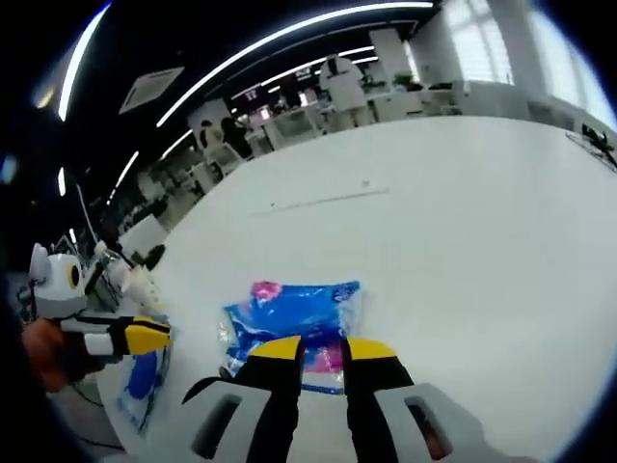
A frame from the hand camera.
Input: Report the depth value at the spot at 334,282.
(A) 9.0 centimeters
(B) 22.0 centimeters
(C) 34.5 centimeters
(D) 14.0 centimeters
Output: B
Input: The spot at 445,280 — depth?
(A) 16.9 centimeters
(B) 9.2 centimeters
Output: A
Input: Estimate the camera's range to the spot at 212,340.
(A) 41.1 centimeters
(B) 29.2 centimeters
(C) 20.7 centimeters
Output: C
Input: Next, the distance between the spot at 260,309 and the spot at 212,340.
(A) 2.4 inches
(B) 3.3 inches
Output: B
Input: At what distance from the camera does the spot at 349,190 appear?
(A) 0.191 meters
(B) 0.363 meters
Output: B
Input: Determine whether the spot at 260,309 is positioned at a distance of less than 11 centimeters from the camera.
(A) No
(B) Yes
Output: A
